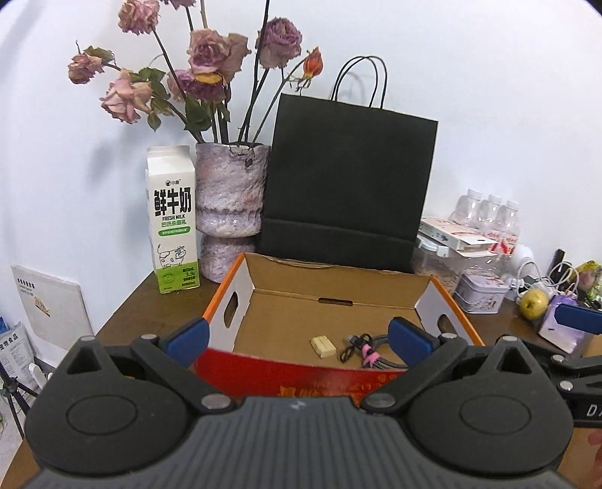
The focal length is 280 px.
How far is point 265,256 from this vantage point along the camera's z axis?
1.470ft

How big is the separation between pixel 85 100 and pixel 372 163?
660 mm

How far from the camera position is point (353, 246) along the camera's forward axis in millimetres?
450

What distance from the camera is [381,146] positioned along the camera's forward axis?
15.53 inches

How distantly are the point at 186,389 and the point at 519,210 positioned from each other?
749 millimetres

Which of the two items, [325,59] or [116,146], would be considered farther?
[116,146]

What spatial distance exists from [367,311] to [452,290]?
185mm

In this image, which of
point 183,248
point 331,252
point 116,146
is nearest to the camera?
point 183,248

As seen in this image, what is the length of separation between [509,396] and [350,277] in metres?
0.404

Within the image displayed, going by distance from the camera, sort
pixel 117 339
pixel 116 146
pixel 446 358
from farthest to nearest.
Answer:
pixel 116 146 > pixel 117 339 > pixel 446 358

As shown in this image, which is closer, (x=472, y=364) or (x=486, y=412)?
(x=486, y=412)

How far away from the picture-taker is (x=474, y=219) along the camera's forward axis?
532 millimetres

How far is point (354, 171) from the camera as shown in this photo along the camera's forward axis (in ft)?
1.355

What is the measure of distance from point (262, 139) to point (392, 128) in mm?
250

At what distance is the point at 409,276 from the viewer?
1.459 feet

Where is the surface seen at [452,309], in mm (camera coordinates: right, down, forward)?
(225, 86, 363)

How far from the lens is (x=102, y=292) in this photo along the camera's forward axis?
640mm

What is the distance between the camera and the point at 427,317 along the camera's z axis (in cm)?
42.2

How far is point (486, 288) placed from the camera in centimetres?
45.4

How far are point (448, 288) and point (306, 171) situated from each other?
1.108 feet

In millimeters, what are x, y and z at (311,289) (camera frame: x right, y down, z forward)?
(20, 65, 465)

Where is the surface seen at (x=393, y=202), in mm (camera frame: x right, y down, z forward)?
(147, -75, 420)
